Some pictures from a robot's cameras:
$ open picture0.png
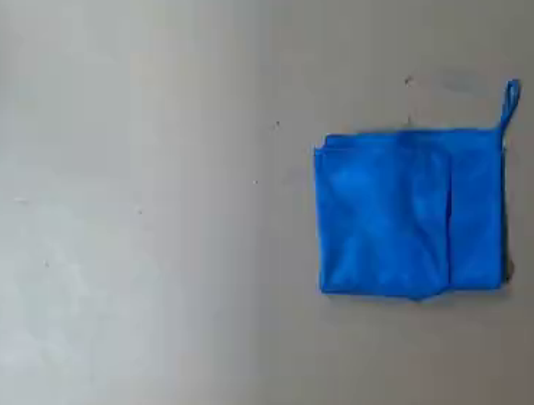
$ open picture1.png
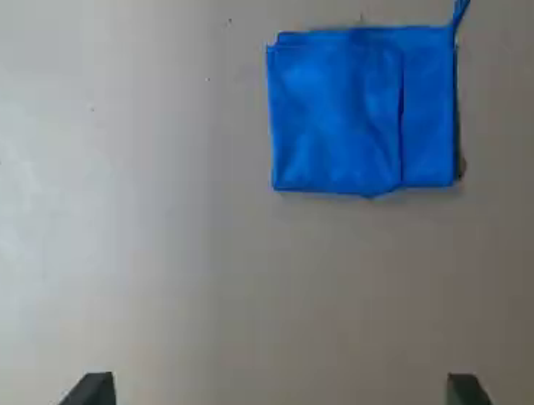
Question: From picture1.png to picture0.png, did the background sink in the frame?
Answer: yes

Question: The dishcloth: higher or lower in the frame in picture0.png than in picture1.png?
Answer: lower

